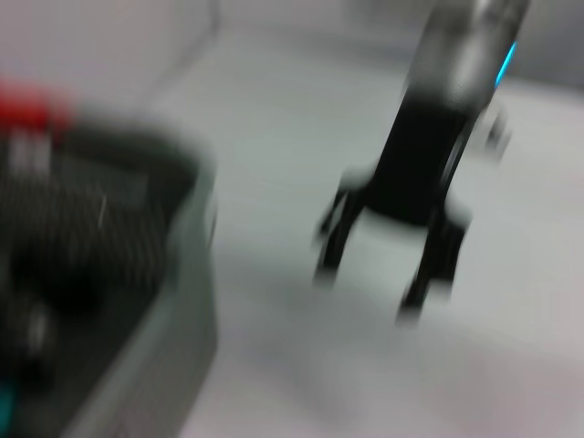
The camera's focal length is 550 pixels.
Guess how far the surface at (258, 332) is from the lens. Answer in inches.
17.5 inches

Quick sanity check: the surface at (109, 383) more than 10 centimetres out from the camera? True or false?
True

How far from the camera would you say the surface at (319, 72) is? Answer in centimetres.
70.1 centimetres

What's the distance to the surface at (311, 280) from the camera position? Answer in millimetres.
480 millimetres

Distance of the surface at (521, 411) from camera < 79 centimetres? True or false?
True

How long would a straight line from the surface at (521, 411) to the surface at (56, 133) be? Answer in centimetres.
37.6 centimetres

